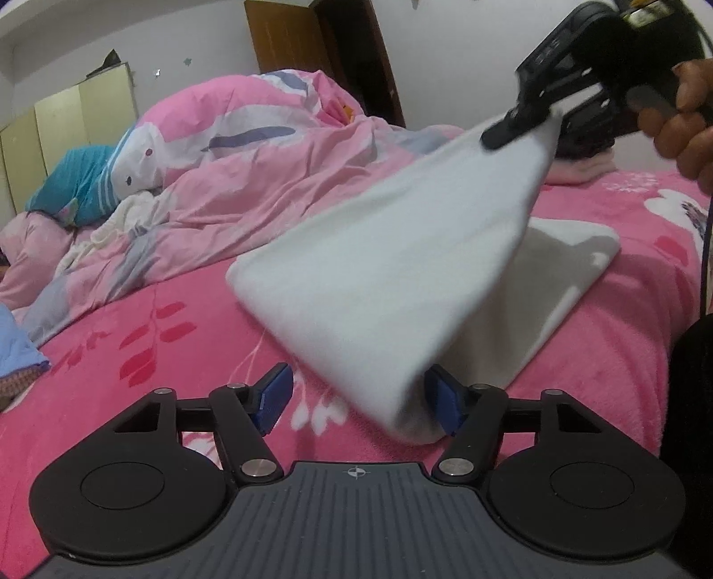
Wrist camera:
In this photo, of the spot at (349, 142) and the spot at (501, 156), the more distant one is the spot at (349, 142).
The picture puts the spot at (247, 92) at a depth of 0.750 meters.
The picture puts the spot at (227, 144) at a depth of 0.751 meters.
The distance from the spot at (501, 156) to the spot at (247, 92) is 0.818 meters.
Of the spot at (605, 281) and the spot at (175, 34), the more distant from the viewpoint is the spot at (175, 34).
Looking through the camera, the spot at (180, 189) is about 0.626 meters away.
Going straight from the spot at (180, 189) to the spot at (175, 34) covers 2.329 meters.
